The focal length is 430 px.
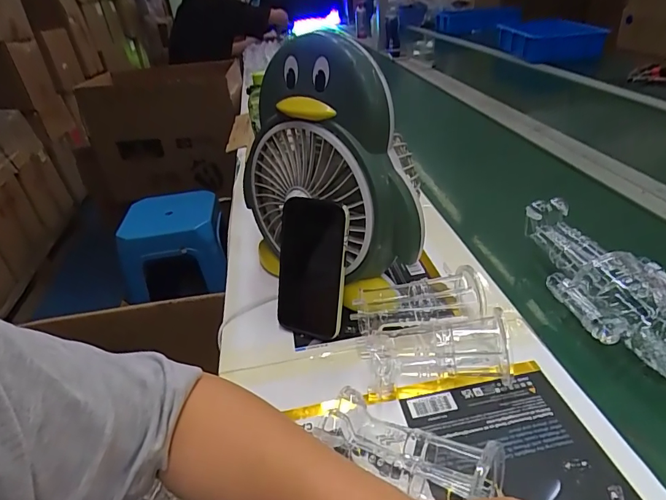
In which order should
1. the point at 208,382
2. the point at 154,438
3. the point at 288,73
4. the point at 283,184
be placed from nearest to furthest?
the point at 154,438, the point at 208,382, the point at 288,73, the point at 283,184

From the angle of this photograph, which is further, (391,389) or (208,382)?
(391,389)

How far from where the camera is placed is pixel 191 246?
53.95 inches

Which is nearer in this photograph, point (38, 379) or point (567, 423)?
point (38, 379)

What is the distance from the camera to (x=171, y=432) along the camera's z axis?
1.036 feet

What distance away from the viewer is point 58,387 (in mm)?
244

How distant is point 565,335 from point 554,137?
0.561 meters

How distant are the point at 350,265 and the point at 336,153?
0.124 m

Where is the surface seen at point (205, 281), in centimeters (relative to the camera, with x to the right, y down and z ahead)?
(-40.1, 9.7, 136.7)

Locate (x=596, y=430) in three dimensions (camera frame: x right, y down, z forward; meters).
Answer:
(0.219, 0.150, 0.361)

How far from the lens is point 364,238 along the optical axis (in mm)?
463

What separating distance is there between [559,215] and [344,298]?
0.300 metres

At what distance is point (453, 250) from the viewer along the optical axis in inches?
24.42

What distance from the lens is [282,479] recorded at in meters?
0.276

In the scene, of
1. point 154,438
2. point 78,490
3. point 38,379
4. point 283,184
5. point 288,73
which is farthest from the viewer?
point 283,184

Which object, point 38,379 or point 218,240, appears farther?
point 218,240

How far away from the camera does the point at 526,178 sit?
4.243ft

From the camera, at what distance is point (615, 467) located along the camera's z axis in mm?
332

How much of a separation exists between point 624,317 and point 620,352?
0.046 meters

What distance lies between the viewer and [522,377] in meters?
0.417

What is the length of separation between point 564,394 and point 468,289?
128 mm

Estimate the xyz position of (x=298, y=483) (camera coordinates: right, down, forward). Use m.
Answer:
(-0.022, 0.146, 0.271)

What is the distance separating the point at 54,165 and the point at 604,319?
2720 millimetres
